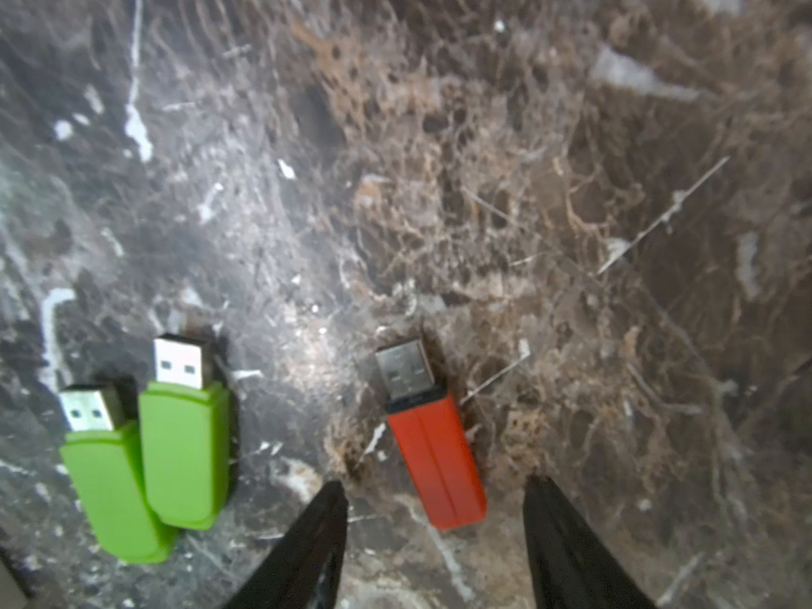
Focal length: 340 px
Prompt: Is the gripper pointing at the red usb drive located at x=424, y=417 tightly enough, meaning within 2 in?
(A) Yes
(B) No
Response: (A)

